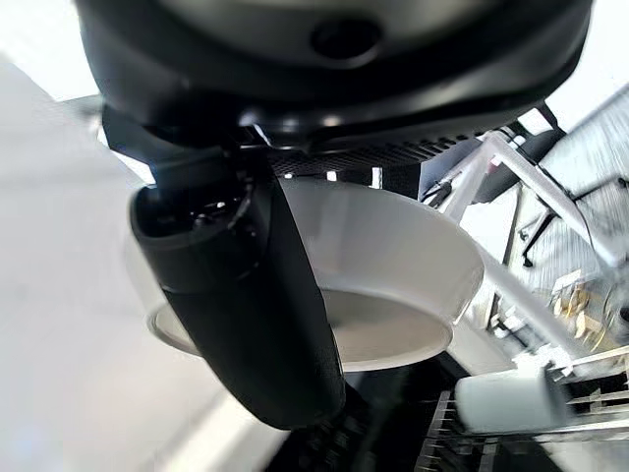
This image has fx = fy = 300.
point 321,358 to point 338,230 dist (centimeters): 4.2
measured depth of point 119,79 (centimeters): 4.7
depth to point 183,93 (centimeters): 4.7
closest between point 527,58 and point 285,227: point 527,58
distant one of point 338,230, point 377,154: point 338,230
